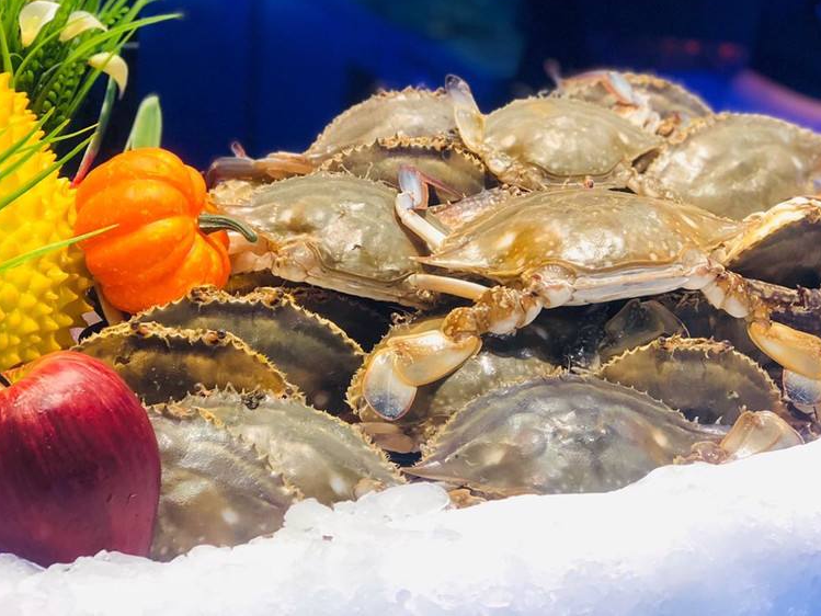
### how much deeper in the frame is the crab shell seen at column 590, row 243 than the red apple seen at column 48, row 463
It's 13.4 centimeters deeper.

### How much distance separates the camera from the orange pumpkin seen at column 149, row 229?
It's about 68.4 centimeters away.

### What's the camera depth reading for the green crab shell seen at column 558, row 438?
Somewhere near 63.0 centimeters.

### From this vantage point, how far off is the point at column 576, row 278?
66.3 centimeters.

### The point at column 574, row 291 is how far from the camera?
It's about 66.2 centimeters away.

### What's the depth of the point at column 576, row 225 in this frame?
About 68.5 centimeters.

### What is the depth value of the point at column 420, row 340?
Roughly 66.0 centimeters.

